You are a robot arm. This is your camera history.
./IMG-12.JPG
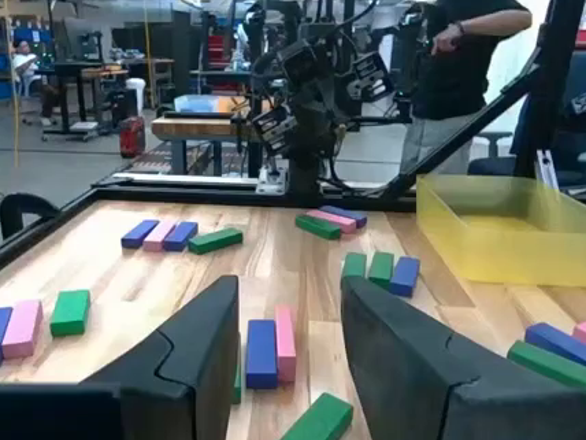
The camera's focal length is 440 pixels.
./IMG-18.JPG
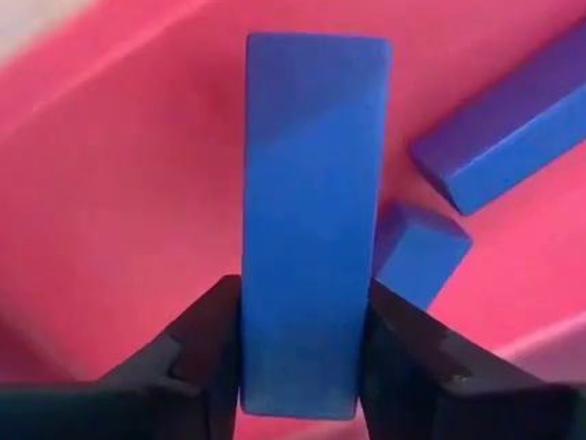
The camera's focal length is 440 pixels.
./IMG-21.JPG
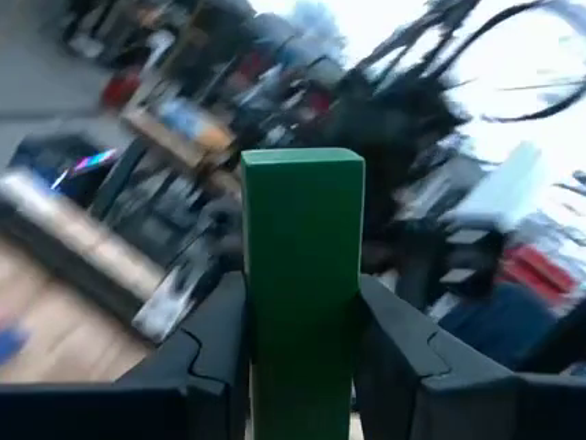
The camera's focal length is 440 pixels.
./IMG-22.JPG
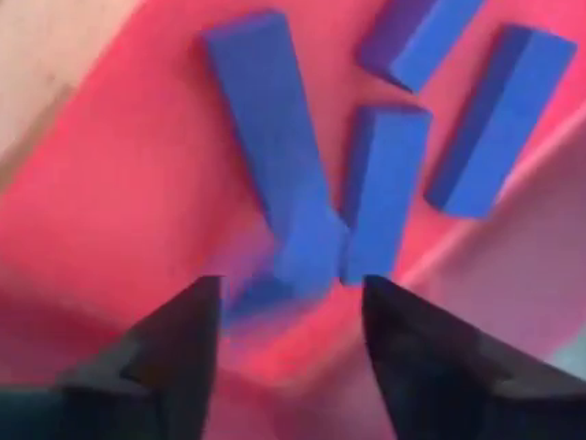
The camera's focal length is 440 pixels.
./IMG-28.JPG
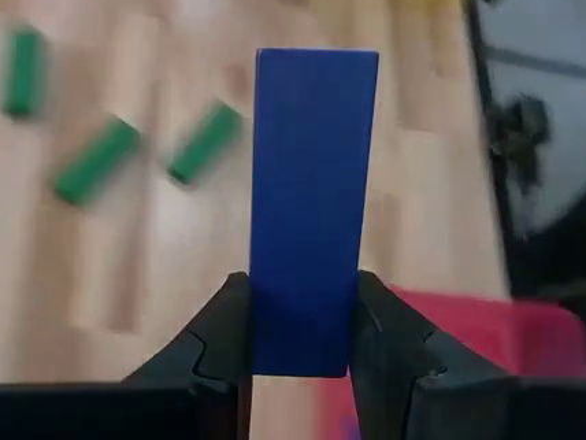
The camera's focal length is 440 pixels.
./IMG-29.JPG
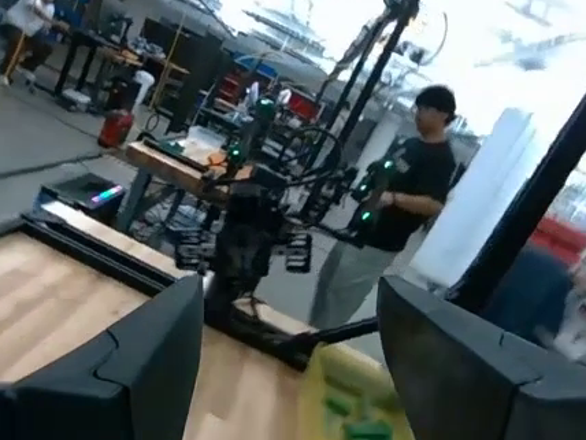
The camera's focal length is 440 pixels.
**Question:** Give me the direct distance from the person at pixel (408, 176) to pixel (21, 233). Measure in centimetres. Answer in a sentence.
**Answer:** As the crow flies, the person at pixel (408, 176) to pixel (21, 233) is 188.8 cm.

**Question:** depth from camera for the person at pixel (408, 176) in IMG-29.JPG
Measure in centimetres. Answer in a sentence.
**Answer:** The person at pixel (408, 176) in IMG-29.JPG is at a depth of 227.7 cm.

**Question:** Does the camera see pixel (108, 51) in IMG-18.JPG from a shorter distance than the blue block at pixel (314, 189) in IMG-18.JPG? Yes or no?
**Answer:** No

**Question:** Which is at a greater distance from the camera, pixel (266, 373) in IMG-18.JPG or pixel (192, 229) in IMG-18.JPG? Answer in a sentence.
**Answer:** Out of pixel (266, 373) in IMG-18.JPG and pixel (192, 229) in IMG-18.JPG, the one further from the camera is pixel (192, 229) in IMG-18.JPG.

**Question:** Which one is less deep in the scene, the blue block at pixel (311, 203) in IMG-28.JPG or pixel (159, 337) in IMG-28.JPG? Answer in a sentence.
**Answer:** Comparing the blue block at pixel (311, 203) in IMG-28.JPG and pixel (159, 337) in IMG-28.JPG, the smaller distance from the camera belongs to the blue block at pixel (311, 203) in IMG-28.JPG.

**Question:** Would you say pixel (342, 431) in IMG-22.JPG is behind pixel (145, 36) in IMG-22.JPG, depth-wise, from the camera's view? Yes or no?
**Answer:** Yes

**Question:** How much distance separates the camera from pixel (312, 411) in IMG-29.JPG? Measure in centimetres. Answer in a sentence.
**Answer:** The depth of pixel (312, 411) in IMG-29.JPG is 62.8 cm.

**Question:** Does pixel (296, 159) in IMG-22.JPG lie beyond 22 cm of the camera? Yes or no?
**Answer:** No

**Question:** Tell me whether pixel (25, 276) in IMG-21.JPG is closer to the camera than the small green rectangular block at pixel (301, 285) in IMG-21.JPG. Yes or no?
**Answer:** No

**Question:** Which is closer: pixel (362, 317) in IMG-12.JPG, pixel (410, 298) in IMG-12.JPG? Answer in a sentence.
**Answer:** Measured from the camera, the closer of pixel (362, 317) in IMG-12.JPG and pixel (410, 298) in IMG-12.JPG is pixel (362, 317) in IMG-12.JPG.

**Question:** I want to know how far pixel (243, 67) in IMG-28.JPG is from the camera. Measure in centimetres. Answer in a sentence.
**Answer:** The camera is separated from pixel (243, 67) in IMG-28.JPG by 40.5 cm.

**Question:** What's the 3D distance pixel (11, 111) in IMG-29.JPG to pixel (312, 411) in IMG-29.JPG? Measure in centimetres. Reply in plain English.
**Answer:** Straight-line distance, pixel (11, 111) in IMG-29.JPG to pixel (312, 411) in IMG-29.JPG: 479.0 cm.

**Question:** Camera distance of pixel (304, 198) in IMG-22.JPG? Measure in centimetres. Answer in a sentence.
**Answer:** Pixel (304, 198) in IMG-22.JPG is at a depth of 16.1 cm.

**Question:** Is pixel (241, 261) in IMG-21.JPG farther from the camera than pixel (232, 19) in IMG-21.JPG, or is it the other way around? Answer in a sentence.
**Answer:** In terms of distance to the camera, between pixel (241, 261) in IMG-21.JPG and pixel (232, 19) in IMG-21.JPG the larger belongs to pixel (232, 19) in IMG-21.JPG.

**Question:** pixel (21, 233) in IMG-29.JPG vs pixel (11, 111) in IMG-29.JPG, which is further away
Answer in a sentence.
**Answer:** Between pixel (21, 233) in IMG-29.JPG and pixel (11, 111) in IMG-29.JPG, the object deeper in the scene is pixel (11, 111) in IMG-29.JPG.

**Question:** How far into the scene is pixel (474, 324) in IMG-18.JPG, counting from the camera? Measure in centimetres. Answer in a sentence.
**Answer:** In camera coordinates, pixel (474, 324) in IMG-18.JPG has a depth of 18.6 cm.

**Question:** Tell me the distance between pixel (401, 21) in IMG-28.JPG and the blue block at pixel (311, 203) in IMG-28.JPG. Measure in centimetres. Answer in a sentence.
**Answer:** The distance of pixel (401, 21) in IMG-28.JPG from the blue block at pixel (311, 203) in IMG-28.JPG is about 45.6 cm.

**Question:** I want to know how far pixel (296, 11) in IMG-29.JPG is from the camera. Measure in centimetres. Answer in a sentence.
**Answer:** From the lens, pixel (296, 11) in IMG-29.JPG is about 458.3 cm away.

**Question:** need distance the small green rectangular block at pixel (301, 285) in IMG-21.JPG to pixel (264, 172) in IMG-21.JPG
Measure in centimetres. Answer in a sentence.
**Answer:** The distance of the small green rectangular block at pixel (301, 285) in IMG-21.JPG from pixel (264, 172) in IMG-21.JPG is about 2.5 cm.

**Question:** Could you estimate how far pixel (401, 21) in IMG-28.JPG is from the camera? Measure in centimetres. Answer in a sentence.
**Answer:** The distance between the lens and pixel (401, 21) in IMG-28.JPG is 48.4 cm.

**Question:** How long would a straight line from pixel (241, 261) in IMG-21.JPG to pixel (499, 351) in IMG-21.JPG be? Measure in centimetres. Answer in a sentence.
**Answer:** Pixel (241, 261) in IMG-21.JPG and pixel (499, 351) in IMG-21.JPG sit about 240.1 cm from each other.

